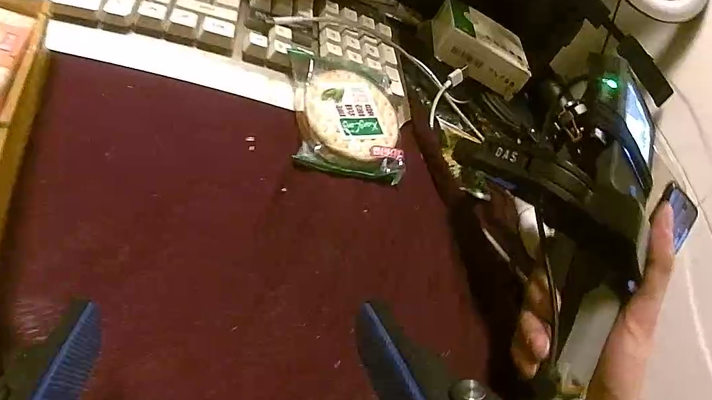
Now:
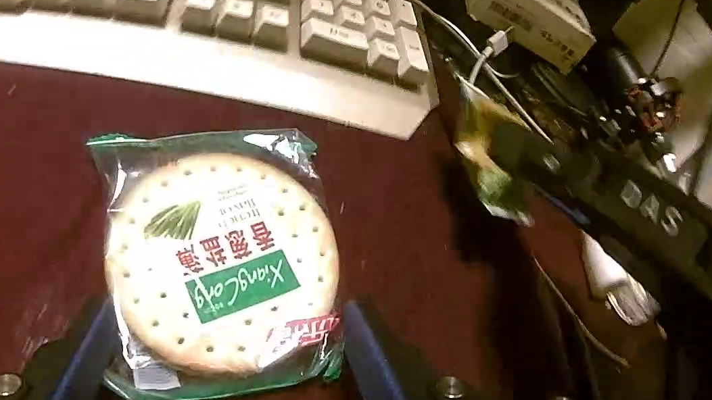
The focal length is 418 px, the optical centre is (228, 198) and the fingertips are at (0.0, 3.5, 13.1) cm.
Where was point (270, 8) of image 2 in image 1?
[301, 49]
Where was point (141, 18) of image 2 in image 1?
[216, 48]
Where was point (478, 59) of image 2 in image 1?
[440, 89]
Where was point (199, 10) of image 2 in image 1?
[258, 47]
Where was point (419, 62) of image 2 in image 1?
[398, 90]
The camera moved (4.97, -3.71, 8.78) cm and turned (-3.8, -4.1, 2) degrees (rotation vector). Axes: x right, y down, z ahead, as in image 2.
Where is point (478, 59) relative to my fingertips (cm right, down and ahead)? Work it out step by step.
In image 1: (440, 89)
Lens distortion: too large to triangulate
Depth: about 22.2 cm
Right of the camera: about 16.0 cm
Down from the camera: about -9.0 cm
From the fingertips = (right, down, depth) - fingertips = (16.0, -9.0, 22.2) - (0.0, 3.5, 13.1) = (16.0, -12.5, 9.1) cm
If I closed now, would that point be between the fingertips? no
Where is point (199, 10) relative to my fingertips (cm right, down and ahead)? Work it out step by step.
In image 1: (258, 47)
Lens distortion: noticeable, but triangulation still works here
Corrected for the turn = (258, 47) rotated by (3.8, 4.1, -2) degrees = (284, 12)
Shift in x = 284 - 199 = 85 px
Pixels from centre = 284 - 228 = 56 px
Depth = (focal length * move right - pixels from centre * move ahead) / shift = (418 * 4.97 - 56 * 8.78) / 85 = (2077.46 - 491.68) / 85 = 1585.78 / 85 = 18.7 cm
Right of the camera: about -1.4 cm
Down from the camera: about -9.1 cm
From the fingertips = (right, down, depth) - fingertips = (-1.4, -9.1, 18.7) - (0.0, 3.5, 13.1) = (-1.4, -12.6, 5.6) cm
If I closed now, would that point be between the fingertips? no
